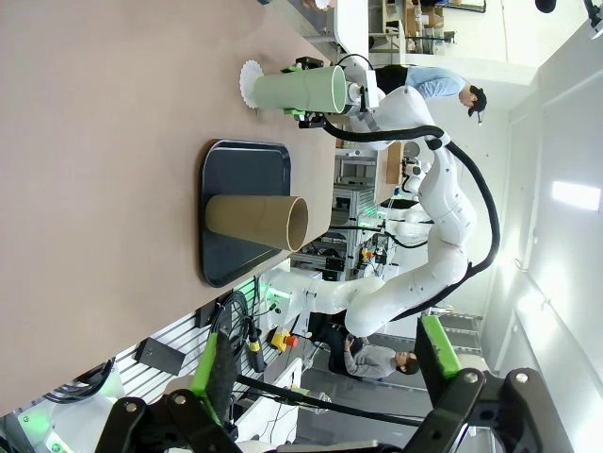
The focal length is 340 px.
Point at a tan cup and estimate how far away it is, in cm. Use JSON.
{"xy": [268, 221], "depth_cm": 50.1}
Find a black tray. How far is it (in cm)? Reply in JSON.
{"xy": [237, 167], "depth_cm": 63.1}
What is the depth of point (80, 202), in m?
0.33
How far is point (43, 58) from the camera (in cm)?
24.5
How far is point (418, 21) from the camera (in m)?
3.59
